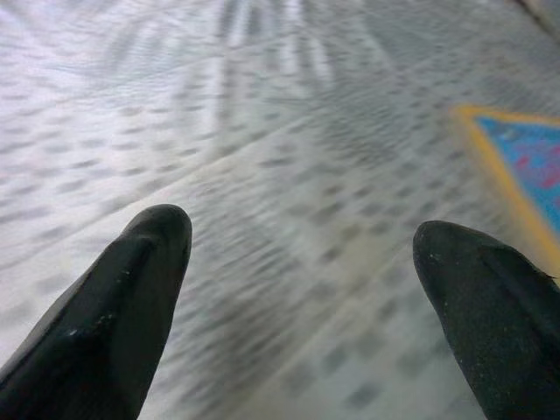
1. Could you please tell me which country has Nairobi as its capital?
Kenya.
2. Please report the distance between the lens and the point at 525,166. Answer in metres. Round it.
0.20 m
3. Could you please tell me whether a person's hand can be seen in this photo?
No, there is no person's hand in view.
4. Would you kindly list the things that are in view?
There are two black gripper fingers, a pale surface with a grey dotted pattern, and part of a blue item with pink-red markings and a yellow-orange border.
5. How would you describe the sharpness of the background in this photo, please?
Blurry and out of focus.
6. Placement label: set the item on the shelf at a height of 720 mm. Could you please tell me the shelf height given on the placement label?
The placement label gives a shelf height of 720 mm.
